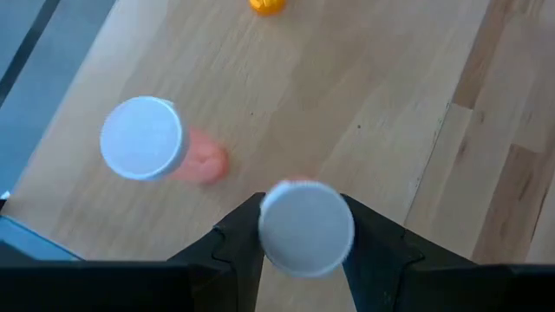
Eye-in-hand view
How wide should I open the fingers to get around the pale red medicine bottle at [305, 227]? 3 cm
